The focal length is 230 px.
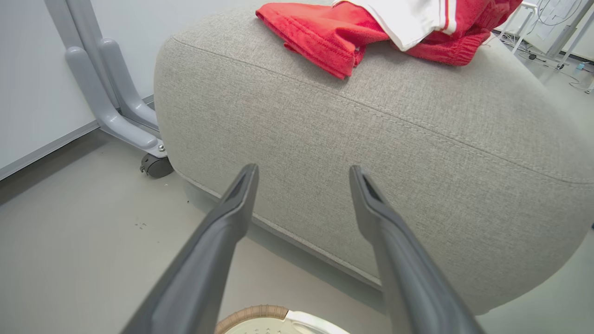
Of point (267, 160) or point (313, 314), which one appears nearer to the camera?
point (267, 160)

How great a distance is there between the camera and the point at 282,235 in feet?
1.240

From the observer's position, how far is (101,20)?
17.34 inches

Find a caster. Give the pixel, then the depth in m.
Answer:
(156, 164), 0.496 m

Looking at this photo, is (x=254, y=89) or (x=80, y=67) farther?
(x=80, y=67)

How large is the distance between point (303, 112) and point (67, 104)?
534mm

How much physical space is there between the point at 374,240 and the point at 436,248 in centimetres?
19.3

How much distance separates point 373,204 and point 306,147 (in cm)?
15.4

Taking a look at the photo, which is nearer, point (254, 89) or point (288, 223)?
point (254, 89)

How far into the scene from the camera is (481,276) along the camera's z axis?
220mm

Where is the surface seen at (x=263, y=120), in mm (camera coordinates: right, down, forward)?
(-36, -42, 243)

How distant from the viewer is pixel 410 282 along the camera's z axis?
0.189ft

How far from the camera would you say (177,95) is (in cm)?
29.0

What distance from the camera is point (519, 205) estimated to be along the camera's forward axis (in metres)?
0.184

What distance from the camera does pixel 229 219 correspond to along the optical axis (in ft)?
0.247

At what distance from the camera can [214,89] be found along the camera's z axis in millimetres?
259

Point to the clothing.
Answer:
(334, 36)

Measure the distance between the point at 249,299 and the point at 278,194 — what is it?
8.25 inches

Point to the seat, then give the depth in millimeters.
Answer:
(371, 153), 211 millimeters

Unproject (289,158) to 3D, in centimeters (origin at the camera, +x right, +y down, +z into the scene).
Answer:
(-0.8, -0.1, 24.7)
